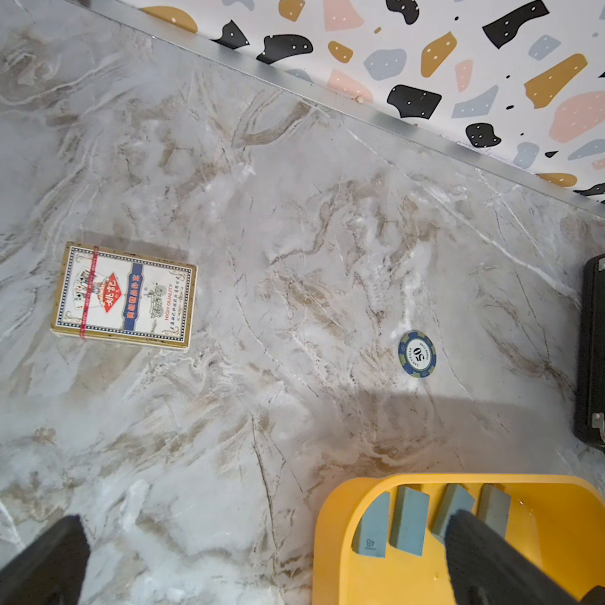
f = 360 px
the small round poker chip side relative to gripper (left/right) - Right.
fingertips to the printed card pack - 19.3cm.
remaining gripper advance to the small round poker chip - 22.1cm.
